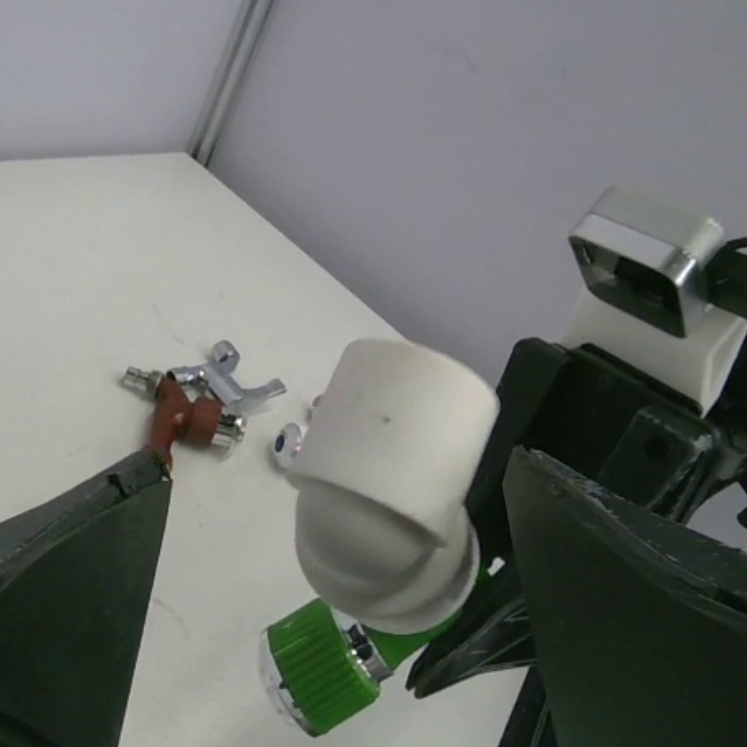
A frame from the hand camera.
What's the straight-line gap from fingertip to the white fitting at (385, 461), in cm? 2.1
